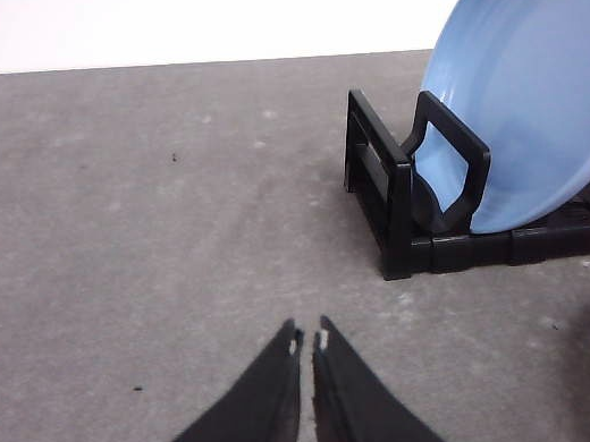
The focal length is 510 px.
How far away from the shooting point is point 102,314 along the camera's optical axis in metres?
0.297

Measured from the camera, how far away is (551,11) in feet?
1.043

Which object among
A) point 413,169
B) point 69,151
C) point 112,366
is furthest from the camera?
point 69,151

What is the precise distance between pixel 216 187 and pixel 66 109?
25.6 centimetres

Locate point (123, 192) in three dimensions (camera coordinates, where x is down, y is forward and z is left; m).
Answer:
(-0.023, 0.412, 0.136)

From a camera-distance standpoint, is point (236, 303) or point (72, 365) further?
point (236, 303)

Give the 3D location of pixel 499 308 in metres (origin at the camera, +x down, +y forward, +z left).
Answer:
(0.050, 0.293, -0.117)

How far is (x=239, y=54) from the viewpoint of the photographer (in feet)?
2.275

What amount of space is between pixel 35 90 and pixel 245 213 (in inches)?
15.36

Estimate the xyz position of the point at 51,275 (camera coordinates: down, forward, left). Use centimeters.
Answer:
(3.4, 32.6, 15.1)

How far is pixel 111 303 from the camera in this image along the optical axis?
30.4 cm

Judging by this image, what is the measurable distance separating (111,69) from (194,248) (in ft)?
1.442

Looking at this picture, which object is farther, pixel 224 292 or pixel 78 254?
pixel 78 254

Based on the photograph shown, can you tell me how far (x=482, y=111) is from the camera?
14.50 inches

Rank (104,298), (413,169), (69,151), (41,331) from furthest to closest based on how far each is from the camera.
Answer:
(69,151) → (413,169) → (104,298) → (41,331)

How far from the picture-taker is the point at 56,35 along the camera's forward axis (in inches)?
25.64

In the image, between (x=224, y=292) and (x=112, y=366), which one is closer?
(x=112, y=366)

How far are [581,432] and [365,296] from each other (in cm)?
12.4

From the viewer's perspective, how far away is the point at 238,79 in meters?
0.637

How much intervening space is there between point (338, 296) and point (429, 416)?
0.291 feet

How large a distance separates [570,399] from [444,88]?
24.5 cm

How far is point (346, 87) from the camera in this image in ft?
1.997

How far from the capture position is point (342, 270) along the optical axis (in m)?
0.324
